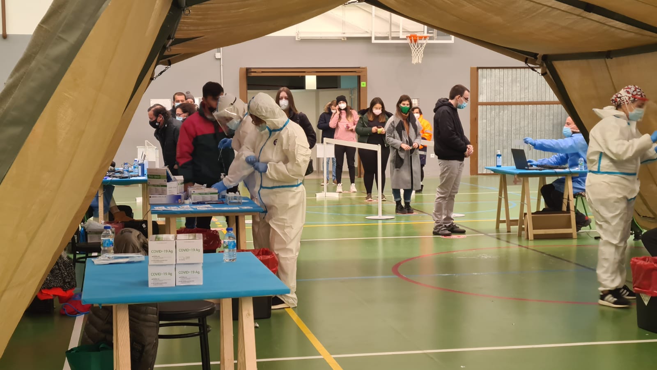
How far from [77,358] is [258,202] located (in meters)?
2.17

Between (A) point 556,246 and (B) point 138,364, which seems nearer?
(B) point 138,364

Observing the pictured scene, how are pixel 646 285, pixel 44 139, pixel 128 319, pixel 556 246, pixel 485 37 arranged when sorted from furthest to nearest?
pixel 556 246 → pixel 485 37 → pixel 646 285 → pixel 128 319 → pixel 44 139

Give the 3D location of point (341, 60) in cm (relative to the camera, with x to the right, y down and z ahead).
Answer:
(30, -290, 1575)

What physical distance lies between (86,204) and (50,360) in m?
0.91

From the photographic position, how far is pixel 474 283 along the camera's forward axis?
5.52 meters

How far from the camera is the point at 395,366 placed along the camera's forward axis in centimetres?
362

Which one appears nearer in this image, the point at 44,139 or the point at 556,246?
the point at 44,139

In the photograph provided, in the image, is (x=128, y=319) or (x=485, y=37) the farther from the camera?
(x=485, y=37)

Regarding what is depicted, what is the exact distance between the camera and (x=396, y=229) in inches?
325

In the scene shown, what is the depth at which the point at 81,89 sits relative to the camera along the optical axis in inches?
70.2

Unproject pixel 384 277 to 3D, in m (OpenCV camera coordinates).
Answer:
(0.47, 0.79, 5.75)

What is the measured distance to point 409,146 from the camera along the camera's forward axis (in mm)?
9195

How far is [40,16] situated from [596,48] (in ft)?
40.4

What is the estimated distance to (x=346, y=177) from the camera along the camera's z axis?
15945 millimetres

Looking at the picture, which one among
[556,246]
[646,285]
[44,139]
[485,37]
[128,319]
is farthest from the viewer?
[556,246]

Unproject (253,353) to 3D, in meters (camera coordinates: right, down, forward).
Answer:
(-0.29, 0.65, 2.62)

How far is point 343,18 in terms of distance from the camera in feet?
51.3

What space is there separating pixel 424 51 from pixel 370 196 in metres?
6.18

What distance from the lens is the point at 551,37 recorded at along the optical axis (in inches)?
202

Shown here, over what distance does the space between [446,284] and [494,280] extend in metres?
0.44

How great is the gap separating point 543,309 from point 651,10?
2082 mm

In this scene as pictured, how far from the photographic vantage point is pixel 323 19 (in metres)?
15.6
